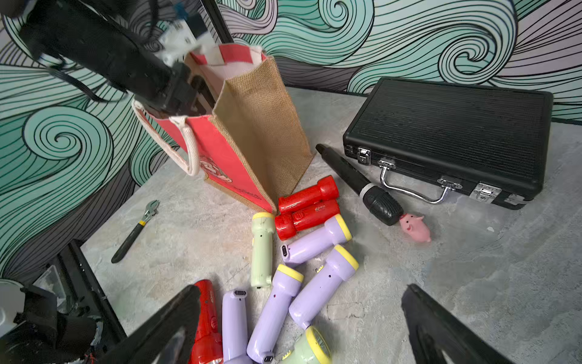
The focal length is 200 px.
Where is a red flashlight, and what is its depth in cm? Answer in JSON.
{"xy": [308, 217], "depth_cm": 38.3}
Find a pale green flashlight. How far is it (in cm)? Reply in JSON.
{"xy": [263, 219], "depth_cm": 40.0}
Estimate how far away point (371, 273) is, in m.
0.329
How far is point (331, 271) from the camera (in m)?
0.316
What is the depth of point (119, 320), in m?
0.395
